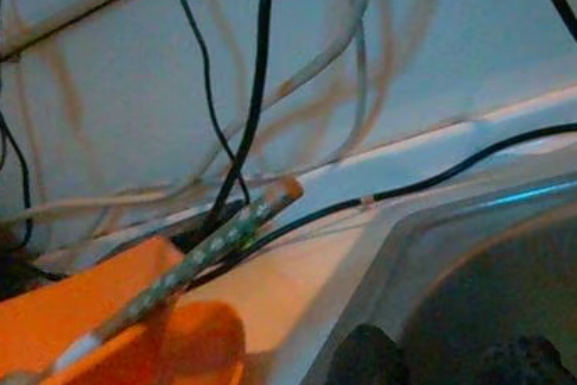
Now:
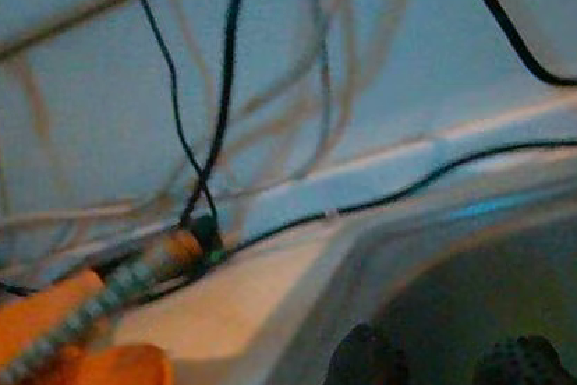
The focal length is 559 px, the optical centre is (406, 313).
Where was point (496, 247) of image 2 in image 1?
[541, 237]
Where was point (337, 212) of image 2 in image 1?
[374, 199]
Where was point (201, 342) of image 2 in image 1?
hidden
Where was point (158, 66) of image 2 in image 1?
[190, 50]
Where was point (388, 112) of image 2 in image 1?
[425, 94]
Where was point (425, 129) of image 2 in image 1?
[465, 111]
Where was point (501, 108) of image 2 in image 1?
[545, 88]
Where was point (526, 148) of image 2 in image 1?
[571, 131]
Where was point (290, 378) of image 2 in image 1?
hidden
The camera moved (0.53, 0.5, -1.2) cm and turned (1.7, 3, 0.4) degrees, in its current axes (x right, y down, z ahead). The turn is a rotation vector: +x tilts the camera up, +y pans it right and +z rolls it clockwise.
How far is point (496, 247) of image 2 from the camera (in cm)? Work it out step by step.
Match in image 1: (541, 237)
Lens distortion: small
Corrected for the turn = (541, 237) rotated by (-1.7, -3, -0.4) degrees = (509, 254)
Disparity in x = 509 - 496 = 13 px
Pixels from centre = 509 - 406 = 103 px
Depth = (focal length * move right - pixels from centre * move ahead) / disparity = (559 * 0.53 - 103 * (-1.2)) / 13 = (296.27 - (-123.6)) / 13 = 419.87 / 13 = 32.3 cm
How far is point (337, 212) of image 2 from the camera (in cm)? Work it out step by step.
Match in image 1: (374, 199)
Lens distortion: small
Corrected for the turn = (374, 199) rotated by (-1.7, -3, -0.4) degrees = (344, 216)
Disparity in x = 344 - 337 = 7 px, too small to triangulate
Estimated depth ~ 42.0 cm
